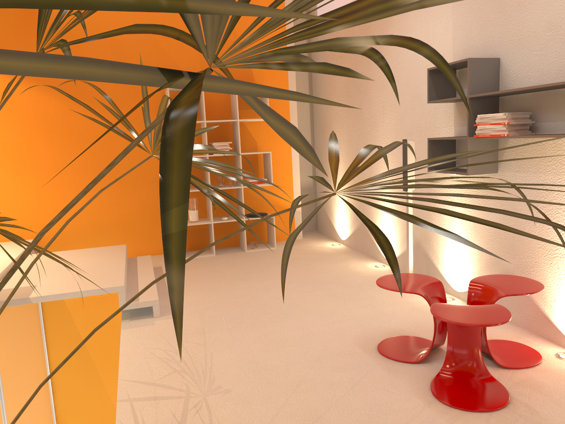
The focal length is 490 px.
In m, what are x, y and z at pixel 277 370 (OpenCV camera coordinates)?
(-0.03, 0.95, 2.94)

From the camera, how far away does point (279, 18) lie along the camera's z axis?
1.60ft

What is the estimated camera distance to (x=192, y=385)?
2810 millimetres

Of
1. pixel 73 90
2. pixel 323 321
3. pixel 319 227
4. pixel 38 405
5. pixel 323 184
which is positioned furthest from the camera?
pixel 319 227

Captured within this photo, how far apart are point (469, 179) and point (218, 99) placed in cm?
344

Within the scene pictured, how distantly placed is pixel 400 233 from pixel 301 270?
3.53ft

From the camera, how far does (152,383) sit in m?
2.85

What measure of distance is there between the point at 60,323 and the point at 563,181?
550cm

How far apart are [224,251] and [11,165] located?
2.62 meters

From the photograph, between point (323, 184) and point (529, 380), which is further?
point (529, 380)

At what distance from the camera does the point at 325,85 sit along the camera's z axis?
6.31 m

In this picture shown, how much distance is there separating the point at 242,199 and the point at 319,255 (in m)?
1.16

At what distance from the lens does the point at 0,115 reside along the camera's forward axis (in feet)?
17.8

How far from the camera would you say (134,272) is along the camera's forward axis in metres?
4.77

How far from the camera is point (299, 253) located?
5.87 meters

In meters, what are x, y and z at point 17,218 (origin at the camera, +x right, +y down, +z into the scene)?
(-3.04, 0.08, 5.62)

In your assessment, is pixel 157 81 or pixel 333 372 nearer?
pixel 157 81

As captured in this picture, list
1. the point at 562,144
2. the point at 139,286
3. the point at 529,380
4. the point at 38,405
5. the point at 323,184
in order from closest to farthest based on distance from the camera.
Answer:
the point at 323,184
the point at 529,380
the point at 562,144
the point at 139,286
the point at 38,405

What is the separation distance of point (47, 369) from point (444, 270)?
4764mm

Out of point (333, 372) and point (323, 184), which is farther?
point (333, 372)

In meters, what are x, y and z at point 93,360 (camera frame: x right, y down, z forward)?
(-2.35, 1.84, 6.07)

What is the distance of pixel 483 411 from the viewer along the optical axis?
2.40 meters

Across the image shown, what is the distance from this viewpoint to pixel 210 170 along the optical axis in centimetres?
171
